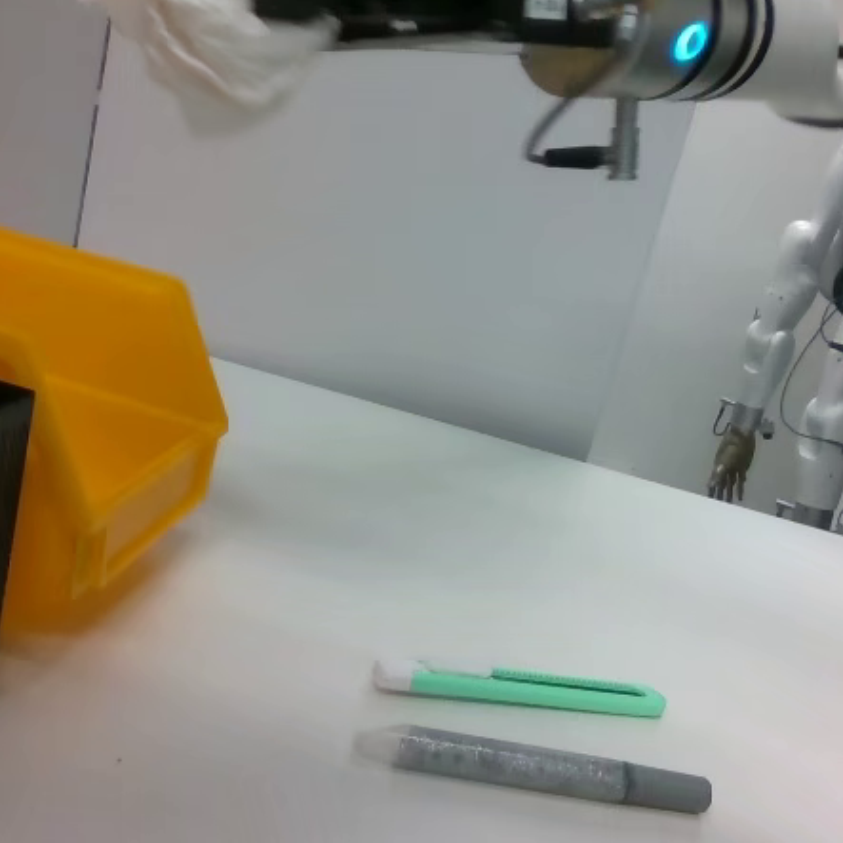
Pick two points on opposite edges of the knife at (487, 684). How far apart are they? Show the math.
True size ≈ 12.7 cm
Opposite edges: (373, 673), (665, 703)
Size in pixels = √((665 − 373)² + (703 − 673)²) = 294 px
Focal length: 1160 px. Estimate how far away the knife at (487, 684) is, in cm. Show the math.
Depth = focal length × true size / size in pixels = 1160 × 12.7 / 294 = 50.1 cm
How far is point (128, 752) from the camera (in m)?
0.388
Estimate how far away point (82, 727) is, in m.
0.396
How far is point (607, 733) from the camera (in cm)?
46.9
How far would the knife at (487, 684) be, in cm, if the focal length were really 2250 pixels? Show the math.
Depth = focal length × true size / size in pixels = 2250 × 12.7 / 294 = 97.2 cm
